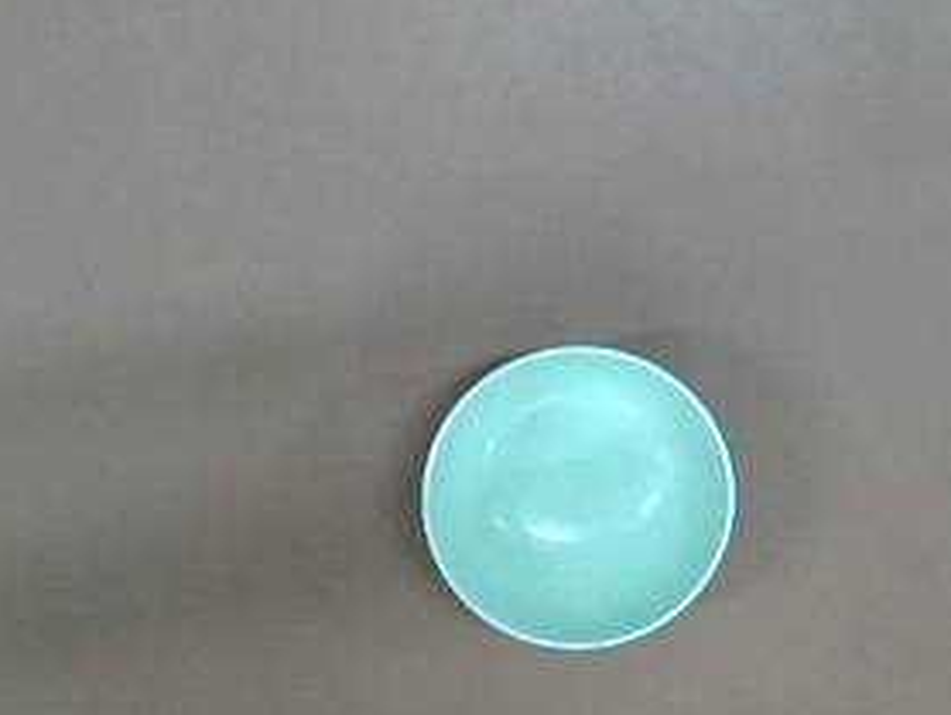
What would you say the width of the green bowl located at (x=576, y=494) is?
13.5 cm
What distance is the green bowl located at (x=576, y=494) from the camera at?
61.2 cm
